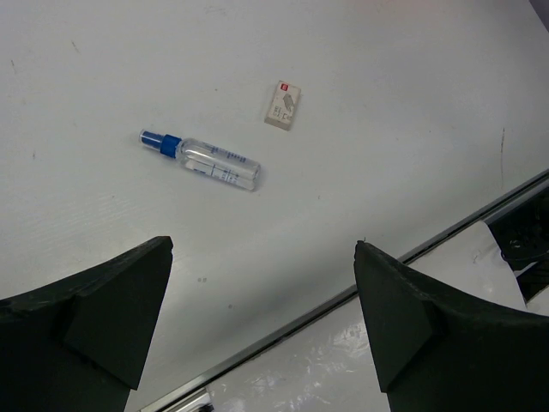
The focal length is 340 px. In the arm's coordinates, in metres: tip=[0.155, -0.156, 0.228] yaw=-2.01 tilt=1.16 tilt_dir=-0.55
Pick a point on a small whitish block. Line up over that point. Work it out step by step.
Small whitish block: pixel (283, 107)
Where the gripper would land: (214, 276)
Gap right in the picture ≈ 0.067 m
Gap up in the picture ≈ 0.197 m
Picture right, in the arm's axes = (cos(yaw), sin(yaw)) = (cos(-2.01), sin(-2.01)) = (-0.425, -0.905)
Picture up, in the arm's axes = (-sin(yaw), cos(yaw)) = (0.905, -0.425)
Move = gap right * picture right + gap up * picture up = 0.067 * (-0.425, -0.905) + 0.197 * (0.905, -0.425) = (0.150, -0.144) m
Goal = tip + move = (0.155, -0.156) + (0.150, -0.144) = (0.305, -0.300) m
Distance to move = sqrt(0.150^2 + (-0.144)^2) = 0.208 m
Already lined up (within 0.02 m)? 0.208 >= 0.02, so no
